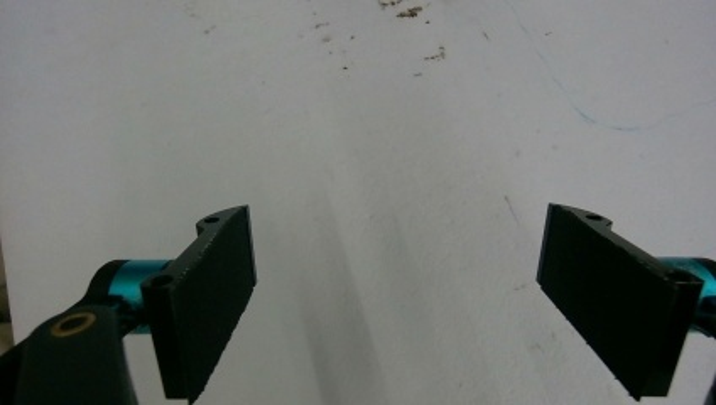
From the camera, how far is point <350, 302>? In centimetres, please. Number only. 17.2
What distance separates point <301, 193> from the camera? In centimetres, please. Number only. 18.5
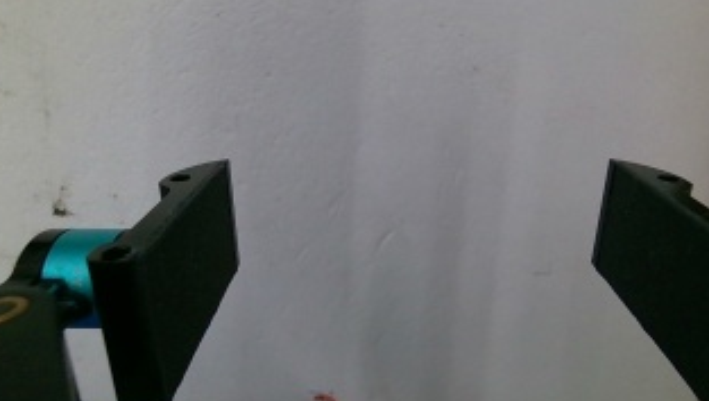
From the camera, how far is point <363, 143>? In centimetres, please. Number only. 18.7
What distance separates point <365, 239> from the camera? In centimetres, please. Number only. 19.2
